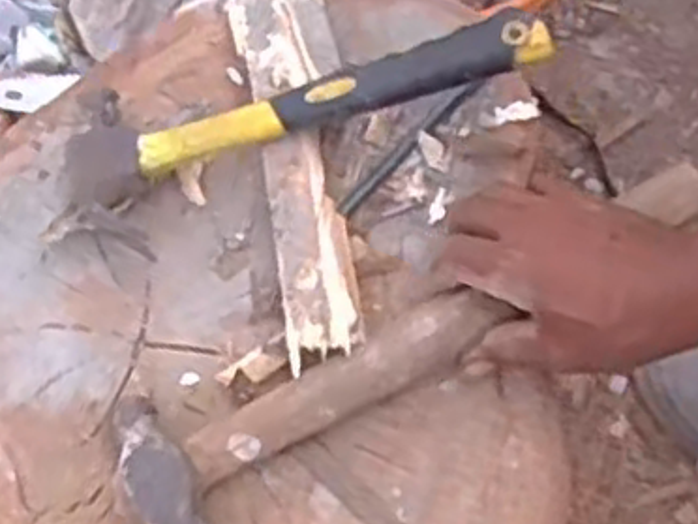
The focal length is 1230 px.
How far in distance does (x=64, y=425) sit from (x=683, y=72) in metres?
0.870

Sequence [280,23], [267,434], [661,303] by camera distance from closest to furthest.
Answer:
1. [661,303]
2. [267,434]
3. [280,23]

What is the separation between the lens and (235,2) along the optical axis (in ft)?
2.217

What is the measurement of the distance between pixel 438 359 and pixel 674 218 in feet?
0.462

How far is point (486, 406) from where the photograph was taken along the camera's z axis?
0.634m

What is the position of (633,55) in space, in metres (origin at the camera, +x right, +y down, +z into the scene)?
(0.296, -0.215, 1.271)

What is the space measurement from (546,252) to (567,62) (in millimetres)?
724

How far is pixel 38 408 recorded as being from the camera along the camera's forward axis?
2.033ft

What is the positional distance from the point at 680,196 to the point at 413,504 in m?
0.206

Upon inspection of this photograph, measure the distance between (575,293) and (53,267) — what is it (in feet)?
0.897

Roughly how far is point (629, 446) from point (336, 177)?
613 millimetres

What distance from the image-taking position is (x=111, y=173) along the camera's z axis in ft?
2.071

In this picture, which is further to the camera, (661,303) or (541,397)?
(541,397)

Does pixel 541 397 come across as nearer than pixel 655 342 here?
No

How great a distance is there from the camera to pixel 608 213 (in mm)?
590

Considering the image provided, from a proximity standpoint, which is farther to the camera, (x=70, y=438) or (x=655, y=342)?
(x=70, y=438)

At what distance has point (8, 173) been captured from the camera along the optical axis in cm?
66.2

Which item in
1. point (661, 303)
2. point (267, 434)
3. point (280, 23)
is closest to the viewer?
point (661, 303)

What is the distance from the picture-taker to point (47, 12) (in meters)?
1.328

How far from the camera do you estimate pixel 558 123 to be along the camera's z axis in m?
1.235

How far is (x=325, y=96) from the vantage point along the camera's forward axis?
0.622m

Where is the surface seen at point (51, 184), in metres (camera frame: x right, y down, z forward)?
(-0.162, -0.042, 0.663)

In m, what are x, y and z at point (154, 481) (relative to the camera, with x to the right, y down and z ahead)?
(-0.093, 0.104, 0.589)
